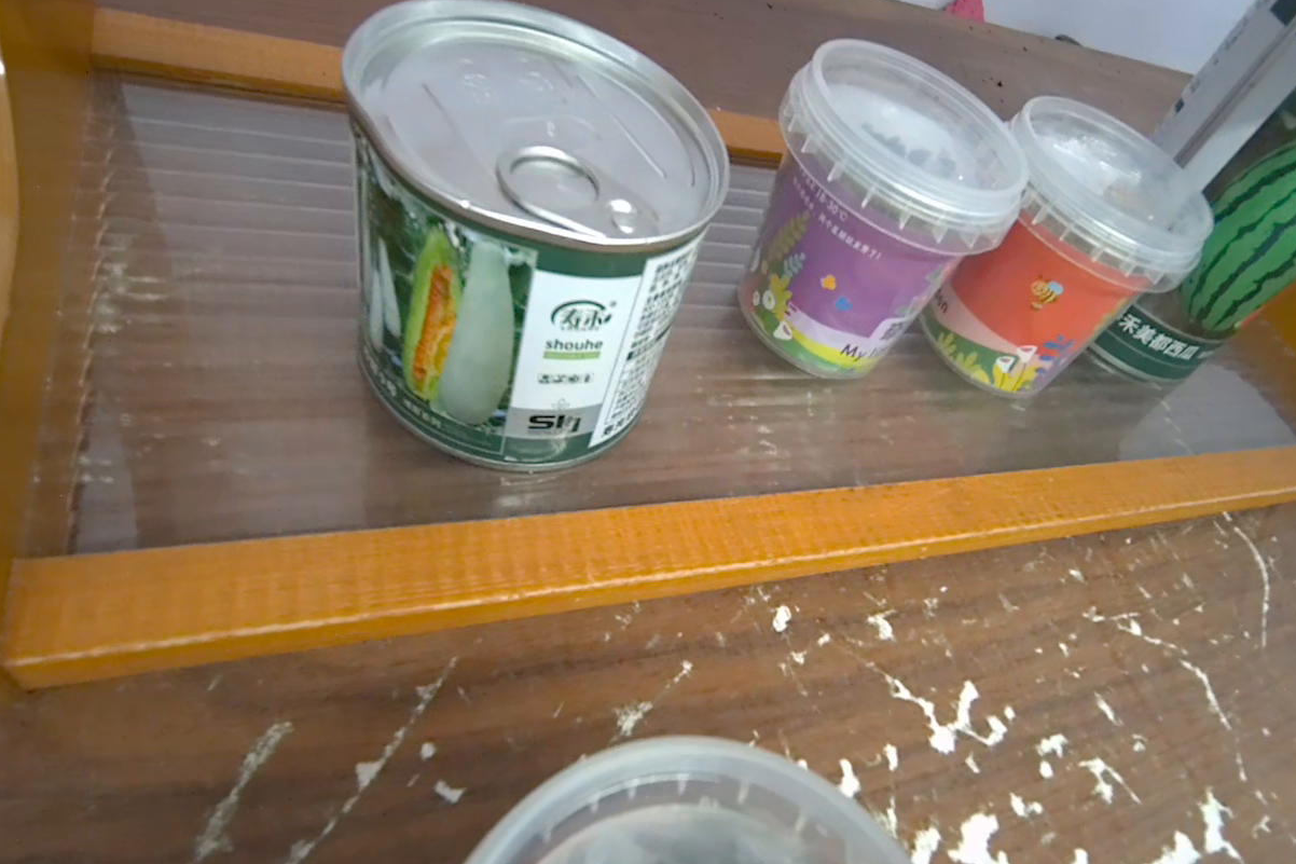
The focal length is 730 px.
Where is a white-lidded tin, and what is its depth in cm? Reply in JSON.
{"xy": [540, 158], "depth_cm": 14.0}
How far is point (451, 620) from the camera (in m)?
0.15
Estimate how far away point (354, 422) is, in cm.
18.4
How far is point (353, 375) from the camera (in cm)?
19.1
